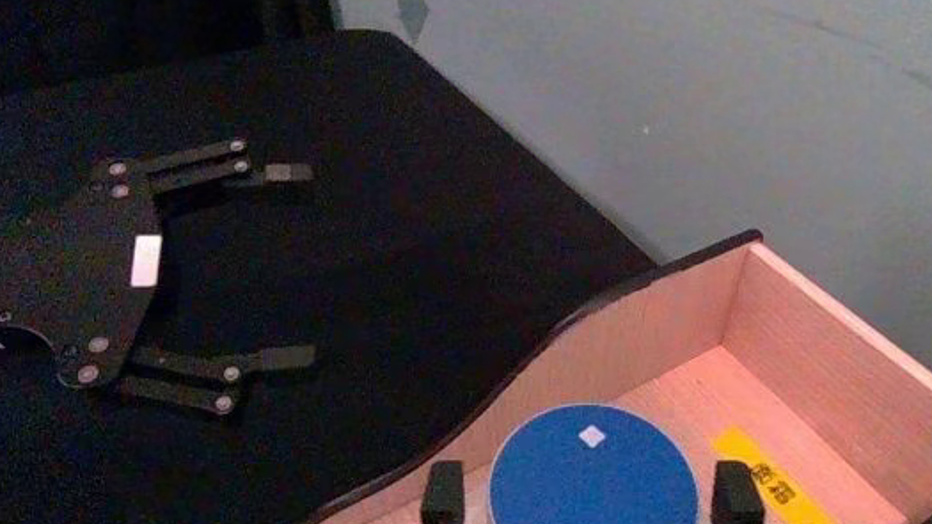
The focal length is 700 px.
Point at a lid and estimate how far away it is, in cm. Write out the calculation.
Location: (592, 498)
Edge pixels: (489, 499), (698, 499)
Apparent span = 698 - 489 = 209 px
True span ~ 4.6 cm
Depth = focal length * true span / apparent span = 700 * 4.6 / 209 = 15.4 cm
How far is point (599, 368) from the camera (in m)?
0.249
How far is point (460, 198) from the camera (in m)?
0.507
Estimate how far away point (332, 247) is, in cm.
45.8
